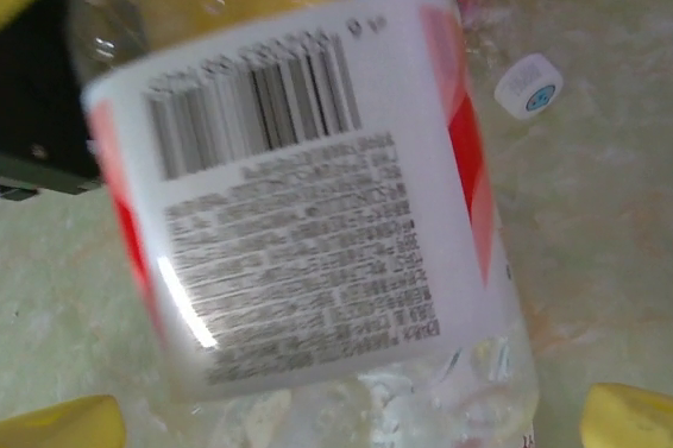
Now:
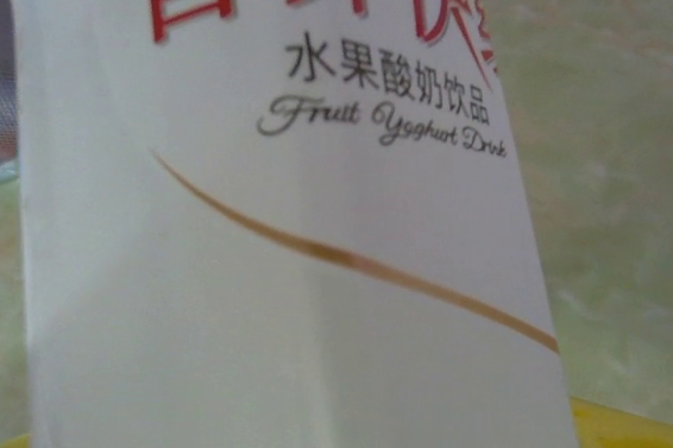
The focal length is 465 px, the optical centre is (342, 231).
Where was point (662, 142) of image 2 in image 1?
out of view
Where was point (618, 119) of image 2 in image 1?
out of view
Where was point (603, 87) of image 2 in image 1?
out of view
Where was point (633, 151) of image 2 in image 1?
out of view
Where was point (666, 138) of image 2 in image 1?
out of view
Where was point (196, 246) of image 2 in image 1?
out of view
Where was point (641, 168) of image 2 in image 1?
out of view
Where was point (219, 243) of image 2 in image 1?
out of view
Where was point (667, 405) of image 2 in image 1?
out of view
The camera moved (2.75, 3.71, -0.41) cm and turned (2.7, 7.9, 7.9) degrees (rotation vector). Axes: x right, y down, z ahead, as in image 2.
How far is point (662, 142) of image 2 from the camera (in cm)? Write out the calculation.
Match in image 1: out of view, so can't triangulate
Depth ≈ 21.4 cm
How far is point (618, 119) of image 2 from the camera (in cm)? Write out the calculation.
Match in image 1: out of view, so can't triangulate
Depth ≈ 22.4 cm
